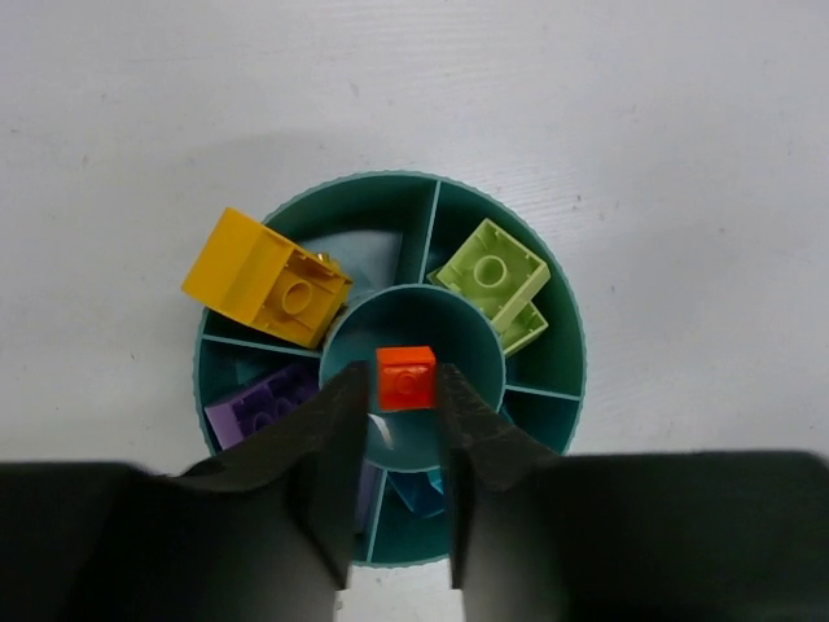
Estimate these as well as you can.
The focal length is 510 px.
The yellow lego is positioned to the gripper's left.
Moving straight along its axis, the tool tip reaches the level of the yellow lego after 3.3 cm.
